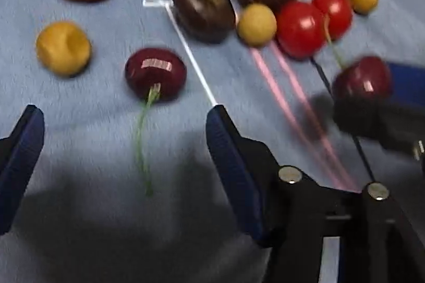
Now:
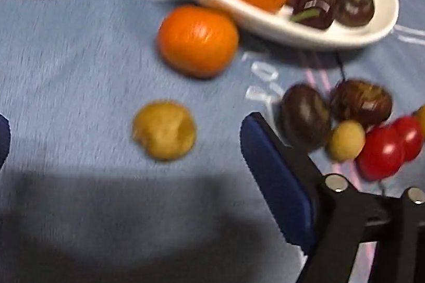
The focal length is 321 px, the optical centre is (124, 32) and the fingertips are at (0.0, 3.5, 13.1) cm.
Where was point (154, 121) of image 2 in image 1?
[46, 40]
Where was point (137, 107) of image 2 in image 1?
[37, 35]
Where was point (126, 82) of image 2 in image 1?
[31, 20]
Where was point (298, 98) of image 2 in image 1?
out of view
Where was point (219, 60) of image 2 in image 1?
out of view
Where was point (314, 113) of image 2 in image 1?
[204, 1]
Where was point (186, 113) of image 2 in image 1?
[74, 26]
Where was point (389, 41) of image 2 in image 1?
out of view
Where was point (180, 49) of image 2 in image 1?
out of view
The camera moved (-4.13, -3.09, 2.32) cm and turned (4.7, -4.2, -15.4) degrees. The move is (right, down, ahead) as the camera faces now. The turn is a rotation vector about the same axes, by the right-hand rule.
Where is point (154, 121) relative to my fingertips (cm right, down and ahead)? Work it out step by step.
Same point in image 1: (46, 40)
Lens distortion: small
Corrected for the turn = (46, 40) rotated by (-4.7, 4.2, 15.4) degrees = (67, 48)
Disparity in x = 67 − 154 = -87 px
Pixels from centre = 67 − 124 = -57 px
Depth = (focal length × move right − pixels from centre × move ahead) ÷ disparity = (321 × (-4.13) − (-57) × 2.32) ÷ (-87) = (-1325.73 − (-132.24)) ÷ (-87) = -1193.49 ÷ (-87) = 13.7 cm
Right of the camera ≈ 1.4 cm
Down from the camera ≈ 4.0 cm
Offset = (right, down, depth) − fingertips = (1.4, 4.0, 13.7) − (0.0, 3.5, 13.1) = (1.4, 0.5, 0.6) cm
Would the fingertips close on that exact spot? maybe
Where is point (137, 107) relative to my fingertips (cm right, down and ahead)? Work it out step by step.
Same point in image 1: (37, 35)
Lens distortion: small
Corrected for the turn = (37, 35) rotated by (-4.7, 4.2, 15.4) degrees = (60, 41)
Disparity in x = 60 − 137 = -77 px
Pixels from centre = 60 − 124 = -64 px
Depth = (focal length × move right − pixels from centre × move ahead) ÷ disparity = (321 × (-4.13) − (-64) × 2.32) ÷ (-77) = (-1325.73 − (-148.48)) ÷ (-77) = -1177.25 ÷ (-77) = 15.3 cm
Right of the camera = (x − centre x) × depth ÷ focal length = (137 − 124) × 15.3 ÷ 321 = 0.6 cm
Down from the camera = (y − centre y) × depth ÷ focal length = (107 − 32) × 15.3 ÷ 321 = 3.6 cm
Offset = (right, down, depth) − fingertips = (0.6, 3.6, 15.3) − (0.0, 3.5, 13.1) = (0.6, 0.1, 2.2) cm
Would the fingertips close on that exact spot? no
